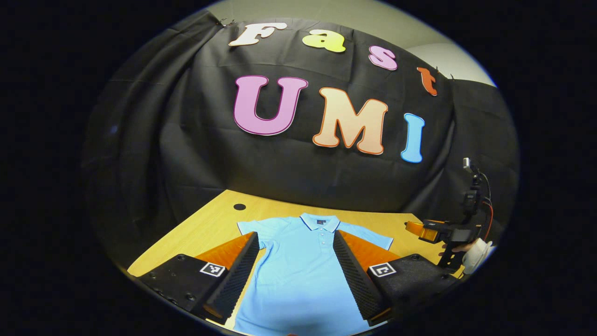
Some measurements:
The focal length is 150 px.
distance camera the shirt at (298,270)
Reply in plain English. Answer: About 11.6 inches from the camera.
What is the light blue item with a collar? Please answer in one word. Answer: Shirt
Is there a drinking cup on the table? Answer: No, there is not.
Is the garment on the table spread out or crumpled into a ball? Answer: Spread out
